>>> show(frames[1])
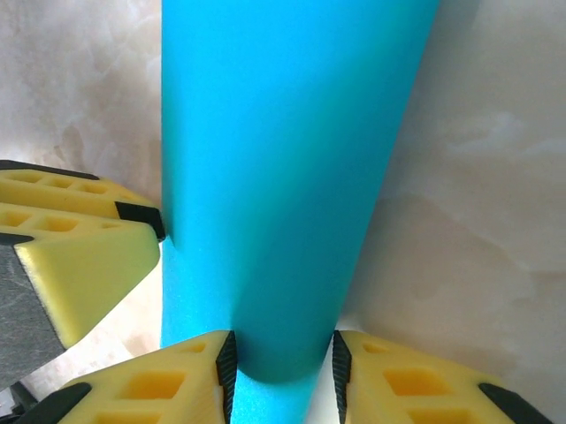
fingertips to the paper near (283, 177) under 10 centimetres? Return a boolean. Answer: true
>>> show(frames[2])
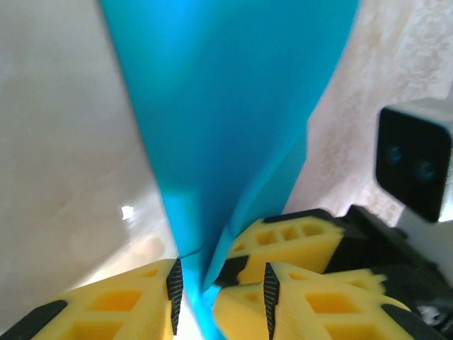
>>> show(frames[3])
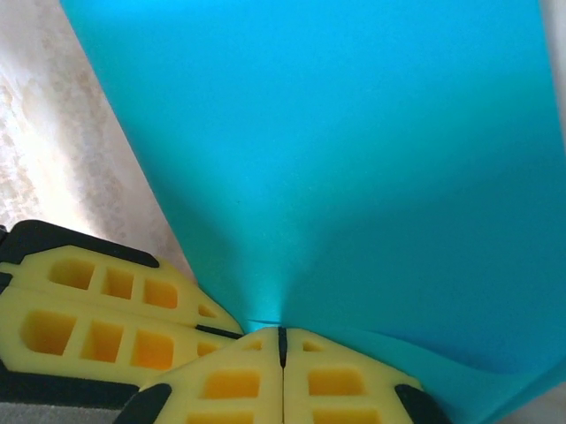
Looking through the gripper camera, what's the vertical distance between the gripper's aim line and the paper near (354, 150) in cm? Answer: 5.6 up
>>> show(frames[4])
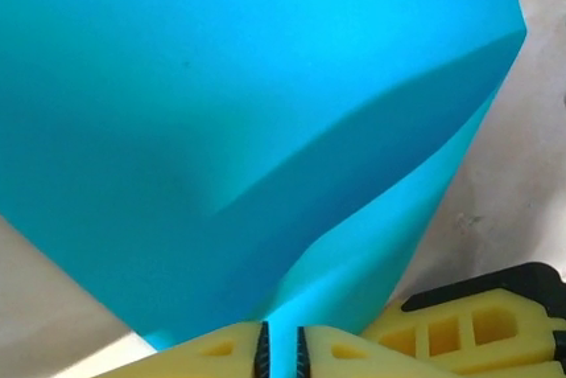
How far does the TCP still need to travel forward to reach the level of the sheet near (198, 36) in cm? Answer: 1.7
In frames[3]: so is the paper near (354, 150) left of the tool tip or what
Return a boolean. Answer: false
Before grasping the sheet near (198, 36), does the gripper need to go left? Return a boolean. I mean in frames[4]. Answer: true
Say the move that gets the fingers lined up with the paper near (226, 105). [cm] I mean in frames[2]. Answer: 0.1 to the right, then 4.7 up
